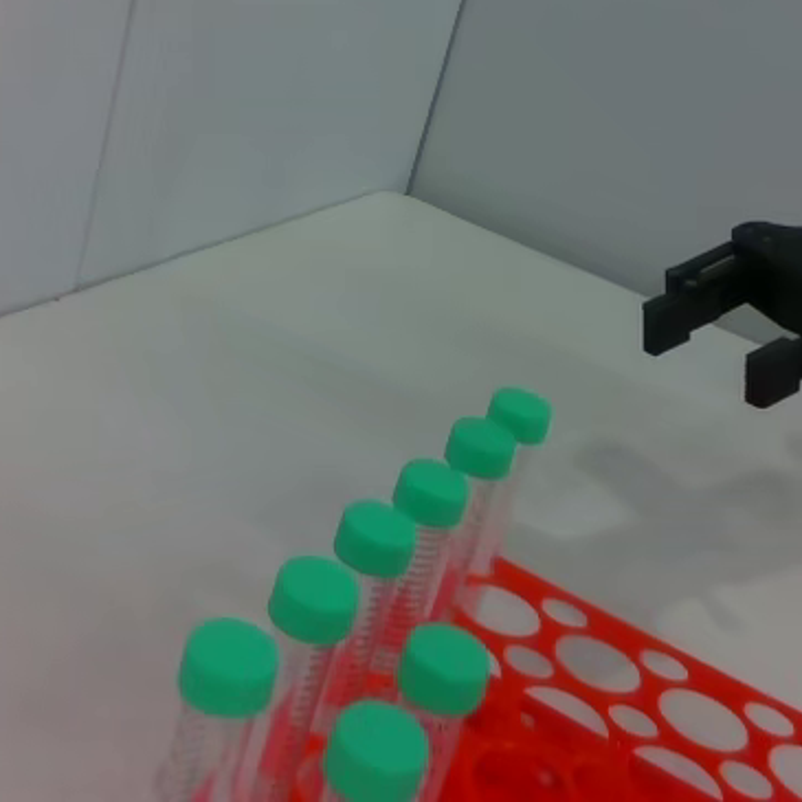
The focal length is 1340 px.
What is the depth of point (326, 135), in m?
0.879
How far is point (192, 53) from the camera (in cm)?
70.2
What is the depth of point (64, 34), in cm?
60.5
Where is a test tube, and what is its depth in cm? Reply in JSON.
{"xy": [231, 658], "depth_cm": 28.5}
